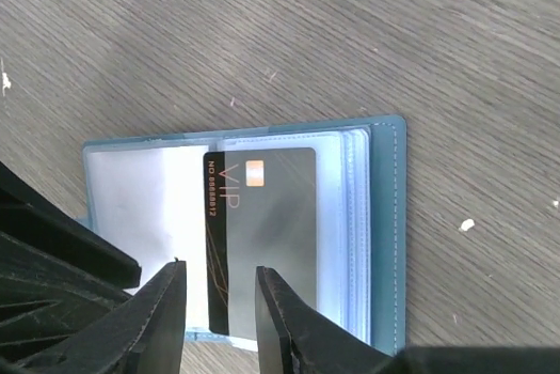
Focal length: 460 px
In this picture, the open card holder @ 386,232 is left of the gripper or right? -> Right.
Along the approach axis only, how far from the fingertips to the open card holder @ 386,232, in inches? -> Roughly 1.3 inches.
